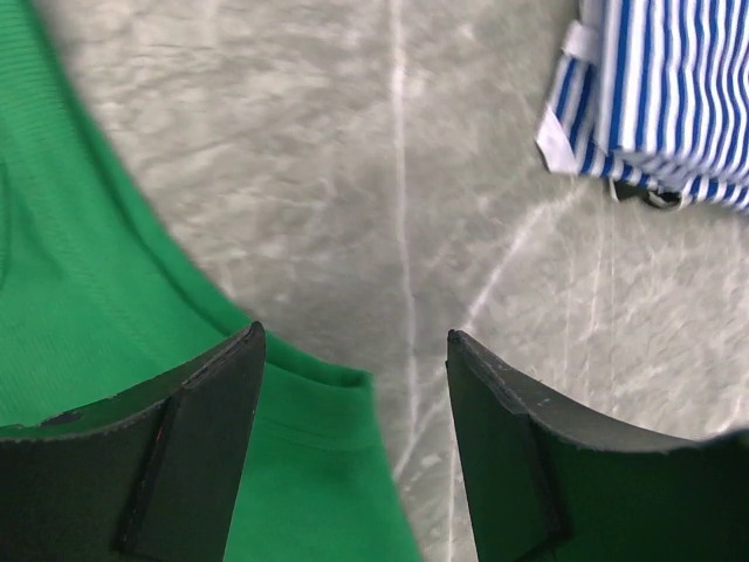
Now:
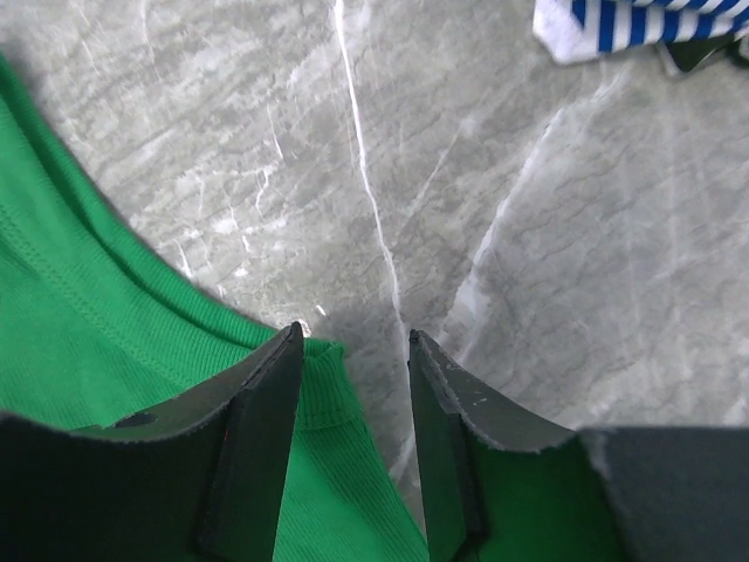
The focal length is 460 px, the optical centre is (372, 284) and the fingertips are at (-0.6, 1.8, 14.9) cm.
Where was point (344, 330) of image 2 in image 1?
[367, 359]
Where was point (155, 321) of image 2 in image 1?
[197, 337]
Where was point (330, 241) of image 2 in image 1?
[366, 281]
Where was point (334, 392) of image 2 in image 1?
[360, 419]
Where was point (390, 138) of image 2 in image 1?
[425, 200]
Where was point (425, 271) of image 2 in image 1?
[436, 316]
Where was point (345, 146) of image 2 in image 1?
[389, 199]
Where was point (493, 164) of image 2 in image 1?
[494, 238]
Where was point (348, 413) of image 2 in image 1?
[370, 437]
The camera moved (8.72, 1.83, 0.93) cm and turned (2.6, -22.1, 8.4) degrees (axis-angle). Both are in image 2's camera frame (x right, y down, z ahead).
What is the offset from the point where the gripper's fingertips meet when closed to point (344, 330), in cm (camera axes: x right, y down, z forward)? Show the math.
Same point in image 1: (367, 359)
Lens distortion: small
Corrected for the turn = (367, 359) rotated by (-2.6, 22.1, -8.4) degrees = (567, 374)
Parallax in x = 567 - 344 = 223 px
Pixels from centre = 567 - 372 = 195 px
Depth = (focal length × move right - pixels from centre × move ahead) / parallax = (460 × 8.72 - 195 × 0.93) / 223 = (4011.2 - 181.35) / 223 = 3829.85 / 223 = 17.2 cm
Right of the camera = (x - centre x) × depth / focal length = (344 - 372) × 17.2 / 460 = -1.0 cm
Down from the camera = (y - centre y) × depth / focal length = (330 - 284) × 17.2 / 460 = 1.7 cm
From the fingertips = (right, down, depth) - fingertips = (-1.0, 1.7, 17.2) - (-0.6, 1.8, 14.9) = (-0.4, -0.1, 2.3) cm
Between the fingers? maybe
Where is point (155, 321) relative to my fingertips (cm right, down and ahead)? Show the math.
Same point in image 1: (197, 337)
Lens distortion: small
Corrected for the turn = (197, 337) rotated by (-2.6, 22.1, -8.4) degrees = (392, 365)
Parallax in x = 392 - 155 = 237 px
Pixels from centre = 392 - 372 = 20 px
Depth = (focal length × move right - pixels from centre × move ahead) / parallax = (460 × 8.72 - 20 × 0.93) / 237 = (4011.2 - 18.6) / 237 = 3992.6 / 237 = 16.8 cm
Right of the camera = (x - centre x) × depth / focal length = (155 - 372) × 16.8 / 460 = -7.9 cm
Down from the camera = (y - centre y) × depth / focal length = (321 - 284) × 16.8 / 460 = 1.4 cm
From the fingertips = (right, down, depth) - fingertips = (-7.9, 1.4, 16.8) - (-0.6, 1.8, 14.9) = (-7.3, -0.4, 1.9) cm
Between the fingers? no
